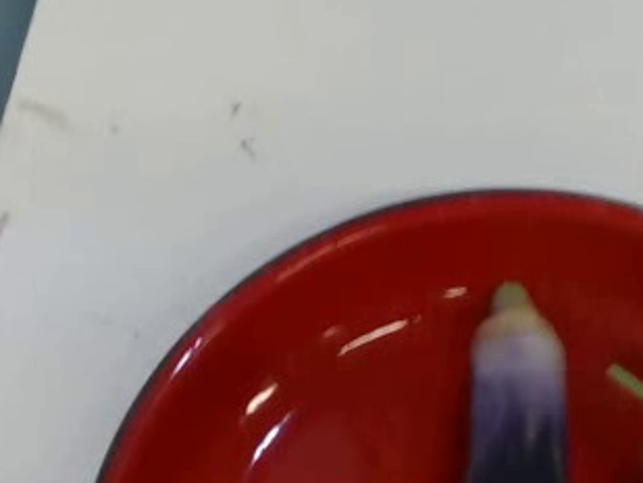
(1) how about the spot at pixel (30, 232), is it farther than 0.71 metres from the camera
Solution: No
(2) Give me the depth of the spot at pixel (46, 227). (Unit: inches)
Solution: I'd say 18.5 inches.
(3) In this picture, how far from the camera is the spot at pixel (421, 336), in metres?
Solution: 0.416 metres or so.
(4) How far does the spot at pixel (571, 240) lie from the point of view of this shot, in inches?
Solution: I'd say 15.8 inches.
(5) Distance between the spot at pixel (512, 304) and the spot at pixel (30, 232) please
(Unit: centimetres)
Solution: approx 18.2 centimetres
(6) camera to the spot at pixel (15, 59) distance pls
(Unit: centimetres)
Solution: The camera is 89.2 centimetres from the spot at pixel (15, 59).
